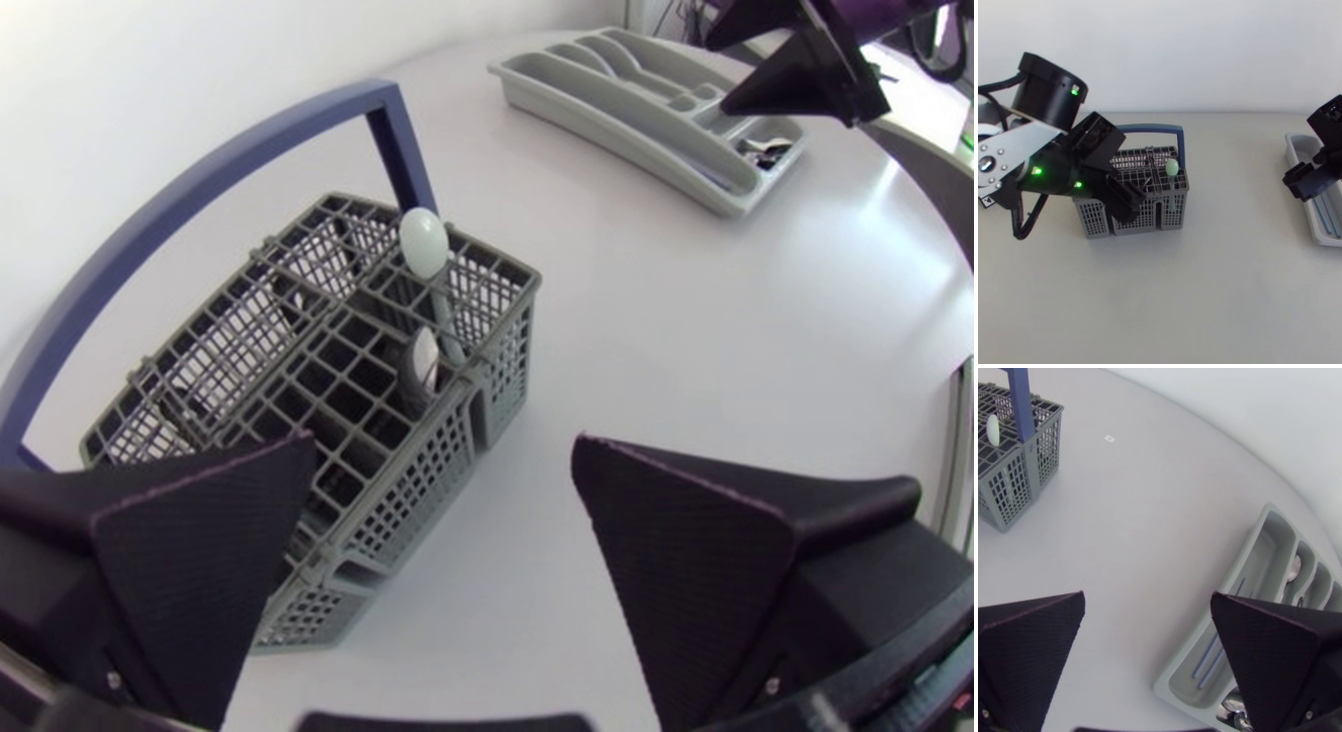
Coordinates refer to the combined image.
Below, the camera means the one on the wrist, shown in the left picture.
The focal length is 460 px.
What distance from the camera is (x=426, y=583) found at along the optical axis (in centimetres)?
24.9

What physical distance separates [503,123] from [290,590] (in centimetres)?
52.7

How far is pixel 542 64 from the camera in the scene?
1.674ft

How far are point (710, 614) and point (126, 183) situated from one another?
664 millimetres

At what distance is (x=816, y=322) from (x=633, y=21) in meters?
0.728

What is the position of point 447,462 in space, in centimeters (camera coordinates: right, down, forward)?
(-1.8, 4.6, 21.7)

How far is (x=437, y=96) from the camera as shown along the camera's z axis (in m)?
0.551

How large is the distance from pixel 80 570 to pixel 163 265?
0.504 meters

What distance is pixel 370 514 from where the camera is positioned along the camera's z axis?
16.9cm

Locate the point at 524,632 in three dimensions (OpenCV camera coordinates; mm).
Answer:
(24, 152, 231)

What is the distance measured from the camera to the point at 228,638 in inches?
2.44

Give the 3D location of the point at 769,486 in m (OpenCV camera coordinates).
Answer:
(0.041, 0.018, 0.056)

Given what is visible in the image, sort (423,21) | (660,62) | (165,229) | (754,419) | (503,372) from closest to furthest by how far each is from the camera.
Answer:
(165,229), (503,372), (754,419), (660,62), (423,21)

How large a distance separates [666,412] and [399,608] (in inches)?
8.39

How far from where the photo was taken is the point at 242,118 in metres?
0.503

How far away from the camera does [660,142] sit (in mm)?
464

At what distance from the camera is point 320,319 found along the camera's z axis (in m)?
0.200

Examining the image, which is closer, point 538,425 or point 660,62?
point 538,425

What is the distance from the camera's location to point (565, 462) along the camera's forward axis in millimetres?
285

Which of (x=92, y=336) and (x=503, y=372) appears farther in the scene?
(x=92, y=336)

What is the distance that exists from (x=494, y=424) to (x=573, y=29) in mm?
1119

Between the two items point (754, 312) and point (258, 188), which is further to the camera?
point (258, 188)

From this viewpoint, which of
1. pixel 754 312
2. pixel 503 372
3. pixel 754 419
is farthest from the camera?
pixel 754 312
